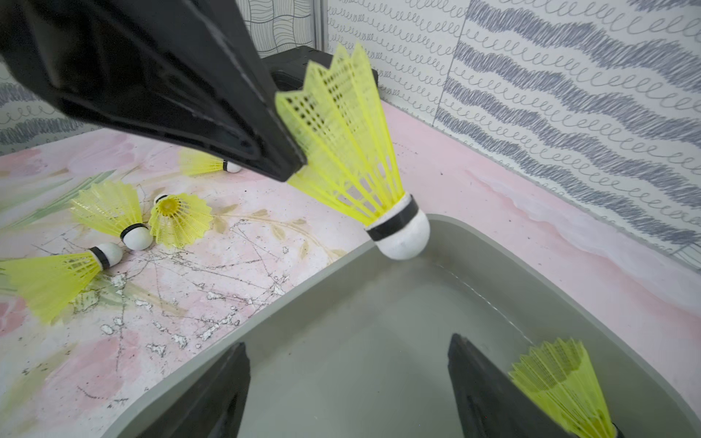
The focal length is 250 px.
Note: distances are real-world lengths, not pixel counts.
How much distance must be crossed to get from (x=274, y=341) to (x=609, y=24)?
0.512m

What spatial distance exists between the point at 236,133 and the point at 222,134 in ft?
0.040

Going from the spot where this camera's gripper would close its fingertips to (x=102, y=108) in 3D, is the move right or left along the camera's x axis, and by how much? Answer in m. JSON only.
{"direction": "left", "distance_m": 0.081}

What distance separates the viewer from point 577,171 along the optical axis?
38.8 cm

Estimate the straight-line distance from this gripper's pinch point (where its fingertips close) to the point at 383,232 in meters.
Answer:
0.047

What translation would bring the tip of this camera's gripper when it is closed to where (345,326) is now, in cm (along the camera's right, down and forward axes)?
(-0.3, 5.4, 15.0)

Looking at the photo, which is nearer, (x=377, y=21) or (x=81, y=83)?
(x=81, y=83)

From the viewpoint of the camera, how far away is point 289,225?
0.330 meters

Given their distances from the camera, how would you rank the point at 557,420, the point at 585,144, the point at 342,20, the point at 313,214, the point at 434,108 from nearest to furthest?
the point at 557,420 < the point at 313,214 < the point at 585,144 < the point at 434,108 < the point at 342,20

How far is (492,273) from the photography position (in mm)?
253

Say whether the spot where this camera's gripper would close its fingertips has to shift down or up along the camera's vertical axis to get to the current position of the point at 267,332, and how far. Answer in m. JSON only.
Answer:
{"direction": "down", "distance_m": 0.039}

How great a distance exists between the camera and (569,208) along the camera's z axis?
37.7 centimetres

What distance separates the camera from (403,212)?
0.330 ft

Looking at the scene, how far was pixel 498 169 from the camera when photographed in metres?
0.431

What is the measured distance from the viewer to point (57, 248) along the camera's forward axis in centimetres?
29.2

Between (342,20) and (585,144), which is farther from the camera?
(342,20)

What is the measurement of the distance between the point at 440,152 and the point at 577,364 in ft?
1.125

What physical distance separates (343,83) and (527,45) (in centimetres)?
44.1

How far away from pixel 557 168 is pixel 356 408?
45.4cm

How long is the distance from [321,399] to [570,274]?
0.321 m

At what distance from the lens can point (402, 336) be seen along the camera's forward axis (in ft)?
0.794

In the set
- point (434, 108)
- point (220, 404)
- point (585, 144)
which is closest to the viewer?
point (220, 404)

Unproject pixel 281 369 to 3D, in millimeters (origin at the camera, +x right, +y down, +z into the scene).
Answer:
(-59, 129, 219)

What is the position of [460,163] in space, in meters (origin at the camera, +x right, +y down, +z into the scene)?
(0.201, -0.084, 0.437)

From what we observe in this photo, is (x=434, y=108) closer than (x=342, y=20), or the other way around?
(x=434, y=108)

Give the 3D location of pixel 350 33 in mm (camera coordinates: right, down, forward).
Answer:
(9, -422, 613)

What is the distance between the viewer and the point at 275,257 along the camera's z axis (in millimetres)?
297
